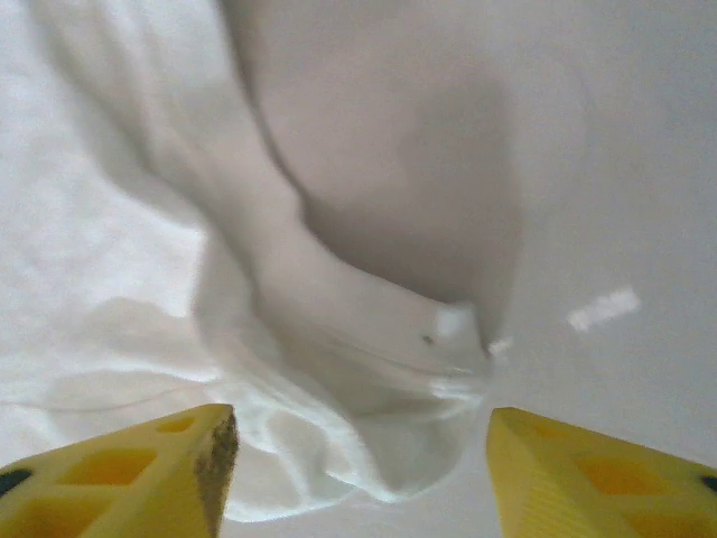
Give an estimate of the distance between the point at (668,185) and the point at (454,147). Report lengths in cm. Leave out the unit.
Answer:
5.8
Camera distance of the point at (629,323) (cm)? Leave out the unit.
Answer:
13.1
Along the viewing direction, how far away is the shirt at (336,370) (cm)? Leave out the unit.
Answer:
14.5
